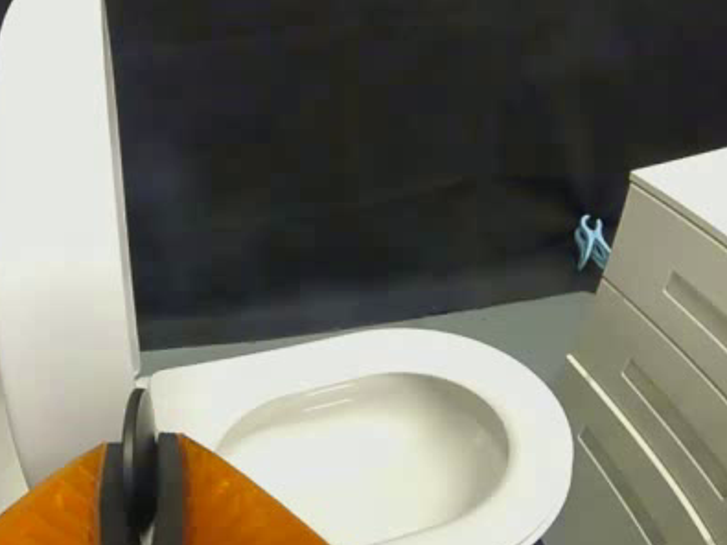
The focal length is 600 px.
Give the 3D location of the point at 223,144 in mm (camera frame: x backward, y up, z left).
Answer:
(-998, 253, 235)

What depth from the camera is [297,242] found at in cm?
119.0

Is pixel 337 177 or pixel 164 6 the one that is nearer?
pixel 164 6

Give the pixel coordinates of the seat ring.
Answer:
(418, 389)

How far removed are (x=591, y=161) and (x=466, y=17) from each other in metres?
0.470

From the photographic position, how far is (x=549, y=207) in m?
1.300

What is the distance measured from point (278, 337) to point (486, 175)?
0.607m

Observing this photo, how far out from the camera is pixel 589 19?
104.4 centimetres

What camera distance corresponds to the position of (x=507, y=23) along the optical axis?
101.0cm

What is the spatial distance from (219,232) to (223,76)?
1.168 ft

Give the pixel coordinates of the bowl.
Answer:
(363, 444)

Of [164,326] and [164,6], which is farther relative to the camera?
[164,326]

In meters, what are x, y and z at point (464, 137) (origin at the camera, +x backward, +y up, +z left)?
(-1.135, 0.286, -0.208)

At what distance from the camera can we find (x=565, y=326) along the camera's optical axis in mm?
1346

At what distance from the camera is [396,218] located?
3.988ft

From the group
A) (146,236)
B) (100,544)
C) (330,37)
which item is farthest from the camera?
(146,236)

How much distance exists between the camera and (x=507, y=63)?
105.9cm

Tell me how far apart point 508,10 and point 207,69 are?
1.867ft

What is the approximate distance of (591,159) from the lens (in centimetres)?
124.2
